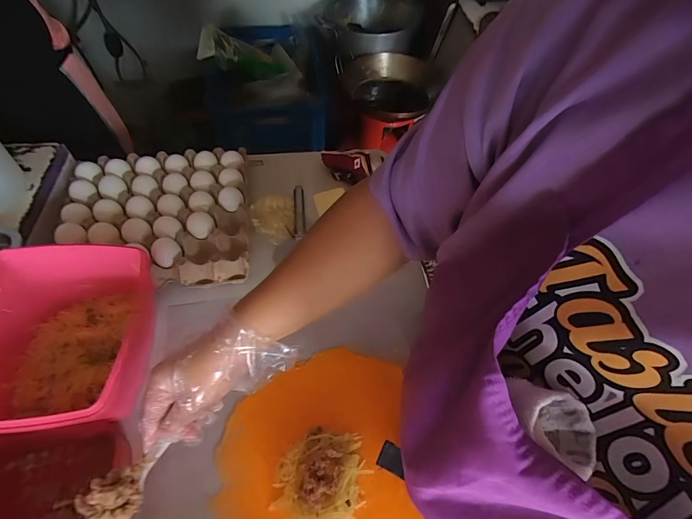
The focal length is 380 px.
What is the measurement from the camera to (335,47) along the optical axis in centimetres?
122.6

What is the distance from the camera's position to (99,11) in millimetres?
1214

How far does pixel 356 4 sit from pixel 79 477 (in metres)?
1.50

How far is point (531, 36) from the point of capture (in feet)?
0.60

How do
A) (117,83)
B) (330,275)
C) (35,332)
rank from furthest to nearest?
(117,83)
(35,332)
(330,275)

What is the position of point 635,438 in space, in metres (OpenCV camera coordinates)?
(0.119, 0.074, 0.155)

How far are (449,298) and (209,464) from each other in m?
0.39

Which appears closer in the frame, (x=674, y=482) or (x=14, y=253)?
(x=674, y=482)

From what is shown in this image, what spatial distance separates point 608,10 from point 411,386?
0.22 meters

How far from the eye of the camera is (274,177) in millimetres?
748

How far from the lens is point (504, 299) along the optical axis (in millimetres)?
185

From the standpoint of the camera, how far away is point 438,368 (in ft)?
0.72

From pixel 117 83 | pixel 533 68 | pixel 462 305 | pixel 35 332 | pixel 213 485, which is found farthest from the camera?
pixel 117 83

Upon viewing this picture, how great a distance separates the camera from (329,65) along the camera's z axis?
127.2 centimetres

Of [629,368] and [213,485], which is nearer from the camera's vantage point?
[629,368]

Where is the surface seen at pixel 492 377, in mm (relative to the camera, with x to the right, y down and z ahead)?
(59, 48, 152)

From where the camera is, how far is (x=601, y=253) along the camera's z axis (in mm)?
163

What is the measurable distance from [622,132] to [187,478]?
519 mm

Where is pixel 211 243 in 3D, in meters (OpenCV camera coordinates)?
(-0.214, -0.026, 0.598)

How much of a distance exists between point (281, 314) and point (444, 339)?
174mm

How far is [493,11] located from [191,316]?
116.5 centimetres

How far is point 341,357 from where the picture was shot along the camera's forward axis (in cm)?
51.2

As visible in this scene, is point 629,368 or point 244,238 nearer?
point 629,368
